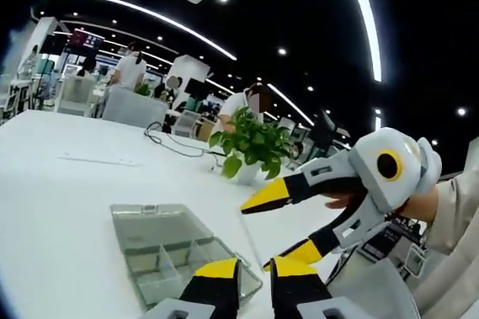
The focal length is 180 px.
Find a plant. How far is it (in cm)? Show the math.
Position in the image: (254, 142)
Opposite edges: (218, 132), (280, 165)
Span in the image = sqrt((280 - 218)^2 + (165 - 132)^2) = 70 px
True span: about 29.2 cm
Depth = focal length * true span / span in the image = 180 * 29.2 / 70 = 75.1 cm
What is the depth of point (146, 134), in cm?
80.0
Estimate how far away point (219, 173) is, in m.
0.770
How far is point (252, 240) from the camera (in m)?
0.409
